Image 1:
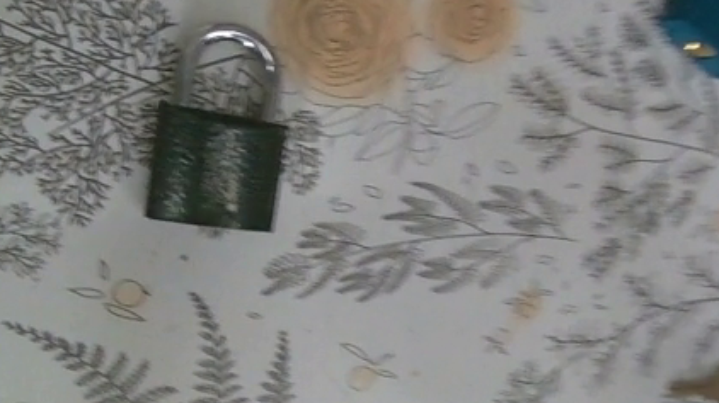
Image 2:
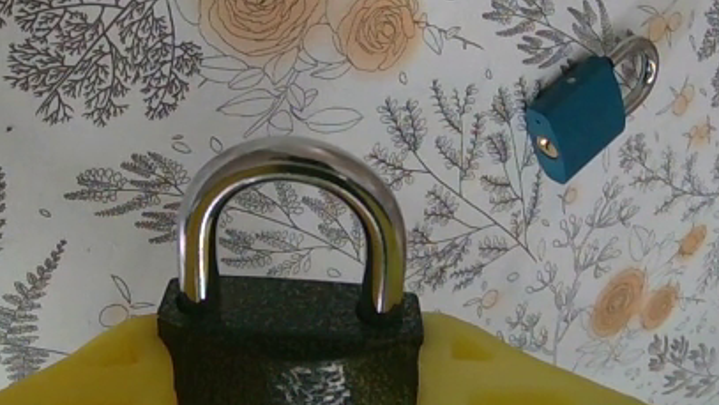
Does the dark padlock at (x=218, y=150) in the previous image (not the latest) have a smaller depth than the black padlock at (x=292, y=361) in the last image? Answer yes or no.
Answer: no
